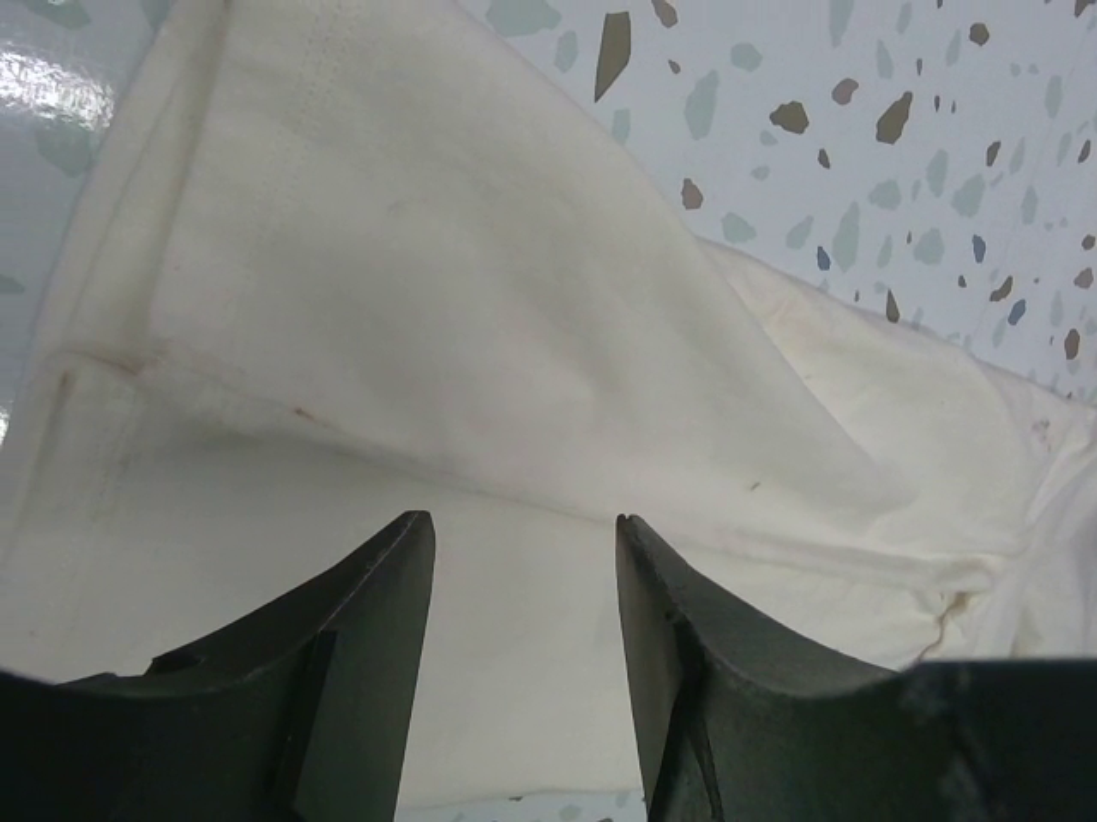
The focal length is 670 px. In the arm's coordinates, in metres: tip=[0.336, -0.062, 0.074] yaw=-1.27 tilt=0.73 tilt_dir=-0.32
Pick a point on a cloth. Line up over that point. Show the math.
Cloth: pixel (367, 283)
Going straight down, the gripper lands at: (431, 447)
Error right in the picture ≈ -0.016 m
Error up in the picture ≈ 0.049 m
Picture right, in the arm's axes = (cos(yaw), sin(yaw)) = (cos(-1.27), sin(-1.27)) = (0.296, -0.955)
Picture up, in the arm's axes = (-sin(yaw), cos(yaw)) = (0.955, 0.296)
Move = error right * picture right + error up * picture up = -0.016 * (0.296, -0.955) + 0.049 * (0.955, 0.296) = (0.042, 0.030) m
Target = tip + move = (0.336, -0.062) + (0.042, 0.030) = (0.378, -0.032) m
Length of the move = sqrt(0.042^2 + 0.030^2) = 0.052 m
Lined up before moving (within 0.02 m)? 0.052 >= 0.02, so no
